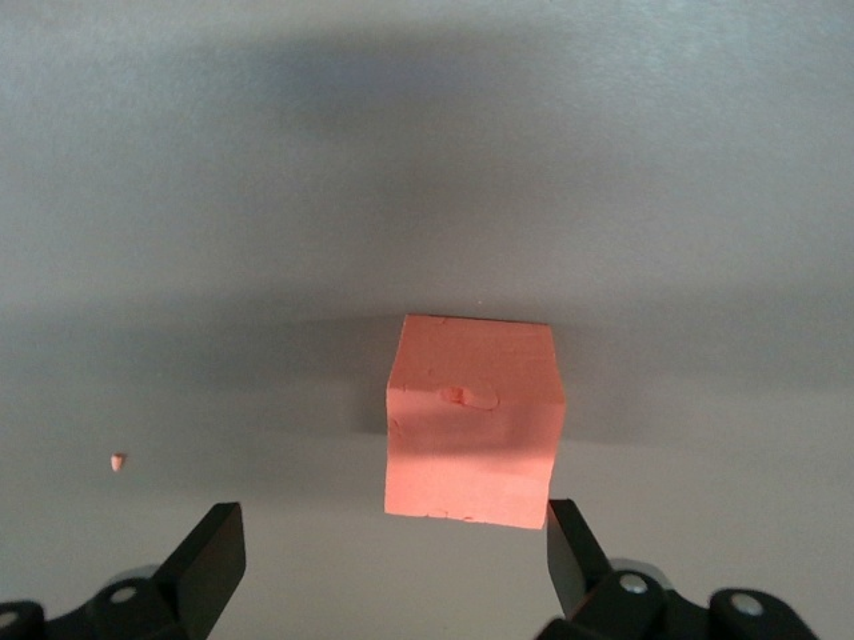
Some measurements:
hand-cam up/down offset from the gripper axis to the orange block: Up by 28 millimeters
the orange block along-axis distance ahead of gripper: 22 millimeters
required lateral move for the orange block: Right
